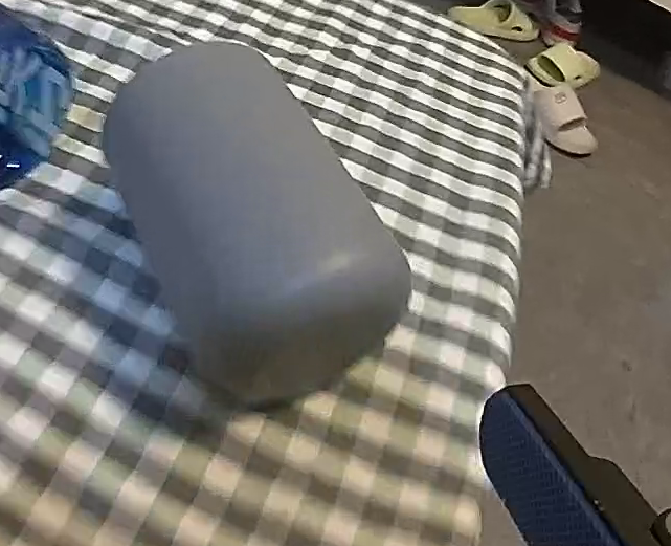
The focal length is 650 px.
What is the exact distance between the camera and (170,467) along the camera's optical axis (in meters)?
0.185

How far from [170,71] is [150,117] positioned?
1.7 centimetres

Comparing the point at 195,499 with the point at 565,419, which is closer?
the point at 195,499

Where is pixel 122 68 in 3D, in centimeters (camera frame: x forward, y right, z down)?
(28.3, -9.9, -9.6)

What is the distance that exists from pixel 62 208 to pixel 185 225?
7.6 centimetres

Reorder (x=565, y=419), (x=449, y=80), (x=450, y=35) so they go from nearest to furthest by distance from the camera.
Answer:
(x=449, y=80) → (x=450, y=35) → (x=565, y=419)

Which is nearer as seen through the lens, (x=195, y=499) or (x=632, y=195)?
(x=195, y=499)

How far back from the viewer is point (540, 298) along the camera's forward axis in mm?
997

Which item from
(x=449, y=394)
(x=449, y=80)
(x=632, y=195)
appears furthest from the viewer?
(x=632, y=195)

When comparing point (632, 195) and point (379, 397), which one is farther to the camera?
point (632, 195)

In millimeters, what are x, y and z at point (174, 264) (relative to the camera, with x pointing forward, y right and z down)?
(185, -47, -2)

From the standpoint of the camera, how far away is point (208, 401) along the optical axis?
20.1 cm

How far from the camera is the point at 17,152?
22.1 centimetres

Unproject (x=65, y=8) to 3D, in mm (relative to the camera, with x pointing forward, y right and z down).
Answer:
(300, -141, -140)

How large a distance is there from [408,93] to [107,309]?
19.9 centimetres

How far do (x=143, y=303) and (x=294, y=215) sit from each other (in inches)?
2.88

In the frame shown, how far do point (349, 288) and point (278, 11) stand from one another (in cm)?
24.1

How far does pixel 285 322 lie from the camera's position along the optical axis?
16.4 cm

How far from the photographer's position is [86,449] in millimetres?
180

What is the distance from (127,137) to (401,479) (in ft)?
0.466

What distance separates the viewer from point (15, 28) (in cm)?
19.0

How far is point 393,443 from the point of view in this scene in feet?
0.691

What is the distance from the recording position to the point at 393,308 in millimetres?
183
